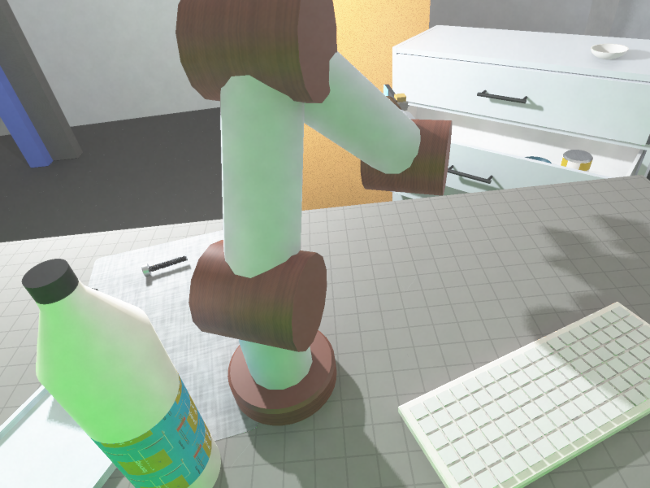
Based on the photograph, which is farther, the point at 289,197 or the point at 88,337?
the point at 289,197

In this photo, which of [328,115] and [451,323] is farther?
[451,323]

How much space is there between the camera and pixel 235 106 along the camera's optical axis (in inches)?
15.22

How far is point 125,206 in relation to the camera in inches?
95.62

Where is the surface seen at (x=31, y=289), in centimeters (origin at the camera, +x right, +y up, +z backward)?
(-19.7, -3.0, -28.5)

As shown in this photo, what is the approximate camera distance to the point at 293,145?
0.41 metres

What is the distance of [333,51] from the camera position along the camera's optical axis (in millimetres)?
427

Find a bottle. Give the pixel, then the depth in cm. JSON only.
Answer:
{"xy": [119, 382], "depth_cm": 32.3}

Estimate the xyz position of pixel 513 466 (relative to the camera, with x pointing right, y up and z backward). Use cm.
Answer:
(19.7, -23.2, -44.3)

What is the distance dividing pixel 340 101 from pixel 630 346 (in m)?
0.47

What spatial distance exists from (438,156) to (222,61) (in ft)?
1.03

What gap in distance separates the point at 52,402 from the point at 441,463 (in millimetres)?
509

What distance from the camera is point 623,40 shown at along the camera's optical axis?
1.21m

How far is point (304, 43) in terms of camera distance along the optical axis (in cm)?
35.5

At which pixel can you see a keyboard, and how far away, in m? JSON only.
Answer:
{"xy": [537, 403], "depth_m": 0.493}

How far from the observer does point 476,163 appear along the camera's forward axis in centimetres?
121.0

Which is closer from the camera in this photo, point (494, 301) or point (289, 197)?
point (289, 197)

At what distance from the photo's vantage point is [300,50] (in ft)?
1.14

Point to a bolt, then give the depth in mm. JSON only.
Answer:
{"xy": [162, 265], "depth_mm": 763}

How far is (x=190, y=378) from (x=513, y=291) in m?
0.49
